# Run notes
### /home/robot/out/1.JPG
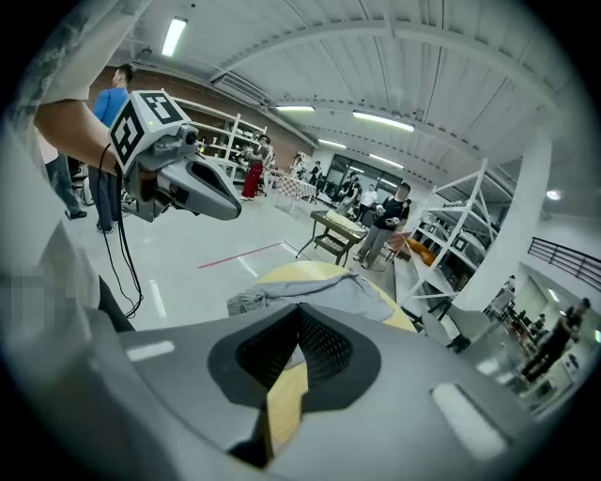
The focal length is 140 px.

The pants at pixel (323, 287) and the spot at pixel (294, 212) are 3.29 m apart.
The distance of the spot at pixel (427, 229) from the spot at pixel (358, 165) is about 4.01 m.
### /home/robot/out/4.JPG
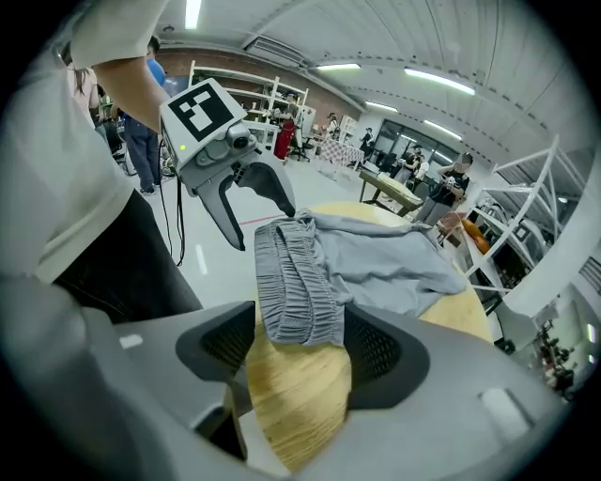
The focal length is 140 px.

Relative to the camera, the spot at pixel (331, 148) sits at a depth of 2.75 m.
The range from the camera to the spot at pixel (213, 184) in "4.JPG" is 0.14 m.
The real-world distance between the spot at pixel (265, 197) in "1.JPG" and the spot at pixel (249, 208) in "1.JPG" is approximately 1.23 m.
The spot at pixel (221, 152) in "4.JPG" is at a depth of 0.13 m.
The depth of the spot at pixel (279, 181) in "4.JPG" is 0.19 m.
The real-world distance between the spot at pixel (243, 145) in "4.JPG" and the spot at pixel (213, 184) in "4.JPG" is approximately 0.06 m.
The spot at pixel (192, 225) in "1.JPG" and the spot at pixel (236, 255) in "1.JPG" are 0.80 m apart.
